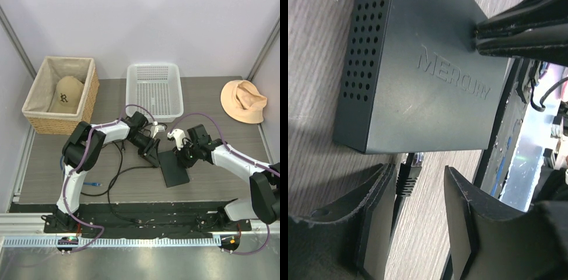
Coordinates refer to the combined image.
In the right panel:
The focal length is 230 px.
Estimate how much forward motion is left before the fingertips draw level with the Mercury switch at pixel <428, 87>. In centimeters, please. 2.2
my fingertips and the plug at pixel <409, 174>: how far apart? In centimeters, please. 0.7
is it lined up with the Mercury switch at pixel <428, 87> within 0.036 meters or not no
